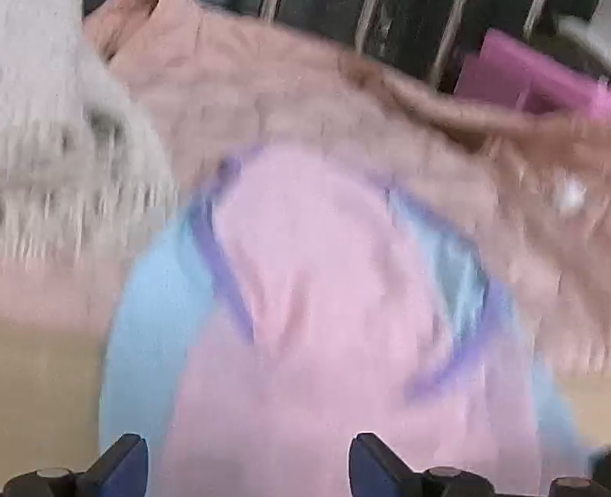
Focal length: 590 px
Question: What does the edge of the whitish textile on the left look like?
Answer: Fringed, with hanging strands

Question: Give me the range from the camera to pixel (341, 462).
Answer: It's about 246 millimeters away.

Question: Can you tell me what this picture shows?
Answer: A blurry close view of a light pink and pale blue cloth item with purple trim lying on a dusty-pink fabric, with a cream fringed textile to the left and dark gripper tips at the bottom.

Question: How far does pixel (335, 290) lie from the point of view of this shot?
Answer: Estimated at 342 millimeters.

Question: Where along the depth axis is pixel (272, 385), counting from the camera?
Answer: It's about 275 millimeters away.

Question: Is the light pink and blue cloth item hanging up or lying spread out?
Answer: Lying spread out

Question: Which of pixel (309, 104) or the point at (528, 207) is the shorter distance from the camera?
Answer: The point at (528, 207), by the look of it.

